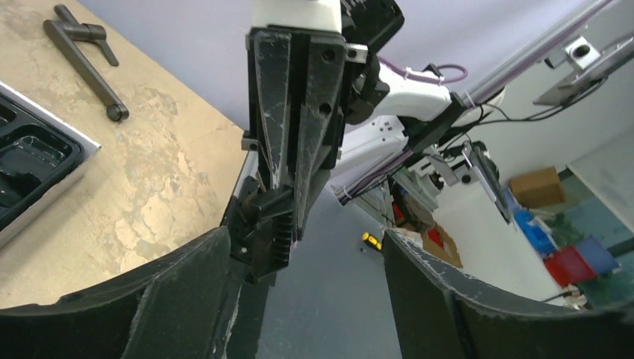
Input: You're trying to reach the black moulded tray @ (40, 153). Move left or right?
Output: Left, I think.
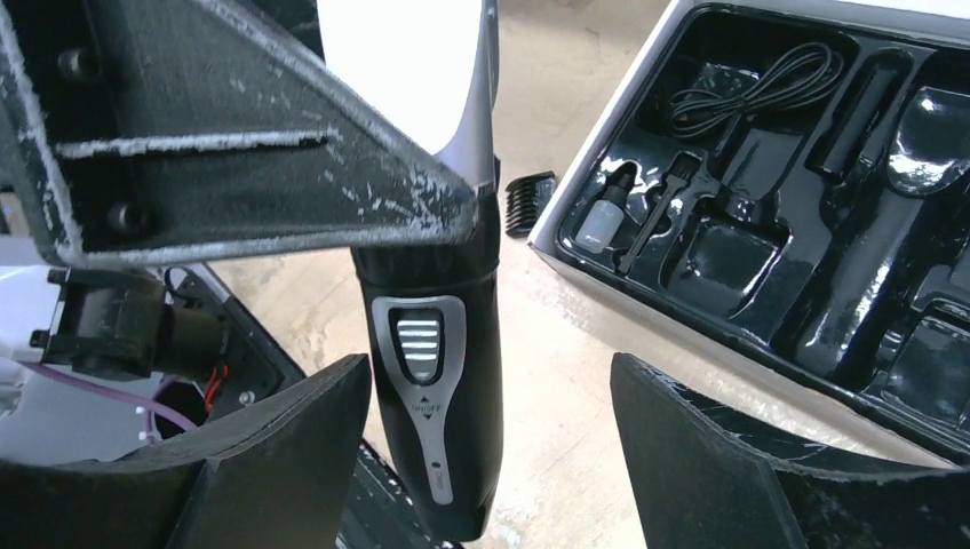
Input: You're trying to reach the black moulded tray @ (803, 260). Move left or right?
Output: Right, I think.
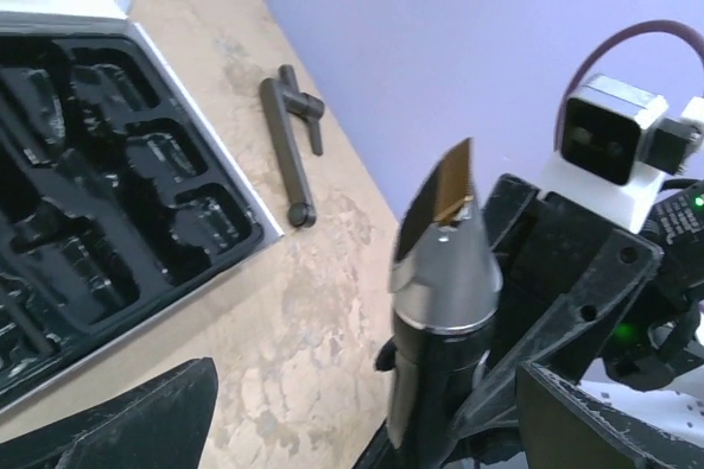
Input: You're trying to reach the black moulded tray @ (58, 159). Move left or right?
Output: Left, I think.
